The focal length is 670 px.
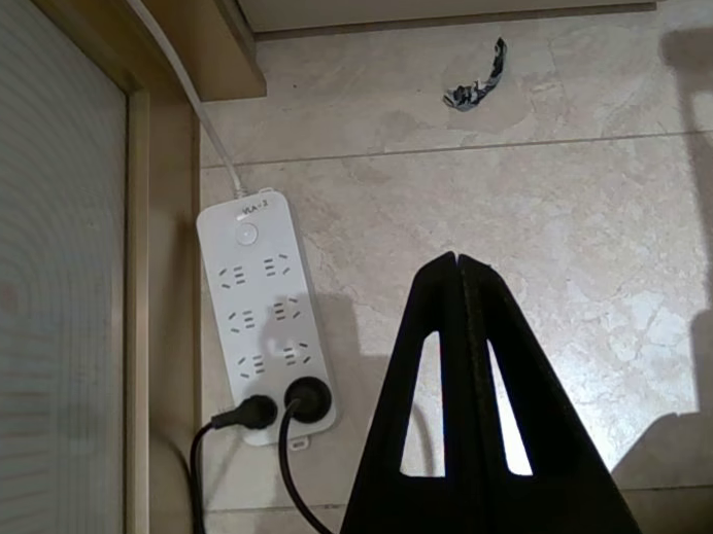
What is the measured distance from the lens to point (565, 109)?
2.063ft

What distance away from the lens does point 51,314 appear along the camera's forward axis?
1.394 feet

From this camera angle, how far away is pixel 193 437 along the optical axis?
0.578 meters

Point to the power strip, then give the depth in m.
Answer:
(265,325), 0.590 m

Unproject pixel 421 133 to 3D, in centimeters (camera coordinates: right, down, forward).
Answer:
(6.2, -12.7, 63.8)

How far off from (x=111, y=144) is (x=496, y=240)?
33.4 centimetres

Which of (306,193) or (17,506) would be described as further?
(306,193)

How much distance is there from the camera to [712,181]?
60.1 cm

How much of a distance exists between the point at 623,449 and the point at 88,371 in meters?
0.441

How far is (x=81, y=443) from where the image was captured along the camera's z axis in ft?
1.460

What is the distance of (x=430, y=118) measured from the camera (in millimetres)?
639

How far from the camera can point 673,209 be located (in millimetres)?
601

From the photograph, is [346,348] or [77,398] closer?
[77,398]

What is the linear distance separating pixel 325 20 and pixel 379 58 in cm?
6.2

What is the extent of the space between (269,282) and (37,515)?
267 millimetres

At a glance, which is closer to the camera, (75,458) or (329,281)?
(75,458)

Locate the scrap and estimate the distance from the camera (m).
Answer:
(479, 90), 0.640 m

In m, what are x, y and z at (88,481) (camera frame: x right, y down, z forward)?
(-0.179, 0.143, 0.448)

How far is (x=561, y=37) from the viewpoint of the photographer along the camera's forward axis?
2.105 feet
